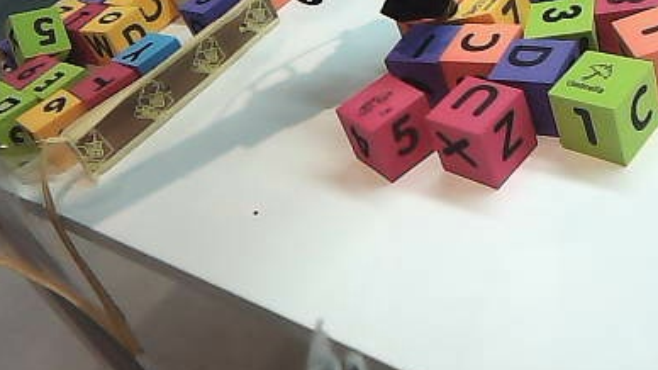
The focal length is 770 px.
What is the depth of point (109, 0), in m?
0.911
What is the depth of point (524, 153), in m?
0.541
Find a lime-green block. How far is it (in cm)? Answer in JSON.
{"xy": [607, 109], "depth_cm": 48.6}
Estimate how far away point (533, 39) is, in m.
0.571
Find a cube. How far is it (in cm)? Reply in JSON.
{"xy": [479, 126], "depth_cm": 50.7}
